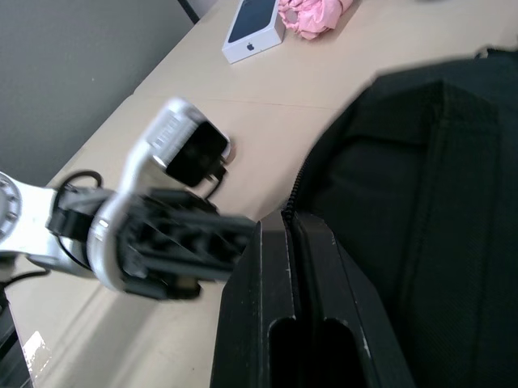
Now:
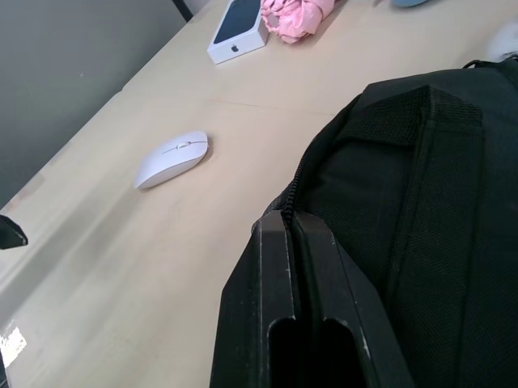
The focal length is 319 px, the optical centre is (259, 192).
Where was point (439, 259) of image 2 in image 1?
on the gripper
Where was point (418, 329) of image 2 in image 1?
on the gripper
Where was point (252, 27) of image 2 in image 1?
[268, 24]
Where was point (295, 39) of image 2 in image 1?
[315, 34]
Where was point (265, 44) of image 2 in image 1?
[281, 42]
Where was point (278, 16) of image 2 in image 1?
[297, 12]
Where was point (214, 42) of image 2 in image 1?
[229, 41]
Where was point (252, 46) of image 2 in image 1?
[268, 44]
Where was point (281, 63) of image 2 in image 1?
[301, 60]
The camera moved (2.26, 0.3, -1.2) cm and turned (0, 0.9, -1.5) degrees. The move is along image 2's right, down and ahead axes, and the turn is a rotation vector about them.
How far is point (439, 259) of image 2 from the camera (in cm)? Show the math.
Same point in image 1: it moves with the camera, so can't triangulate
Depth ≈ 8.5 cm
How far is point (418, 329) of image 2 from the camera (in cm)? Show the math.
Same point in image 1: it moves with the camera, so can't triangulate
Depth ≈ 7.7 cm
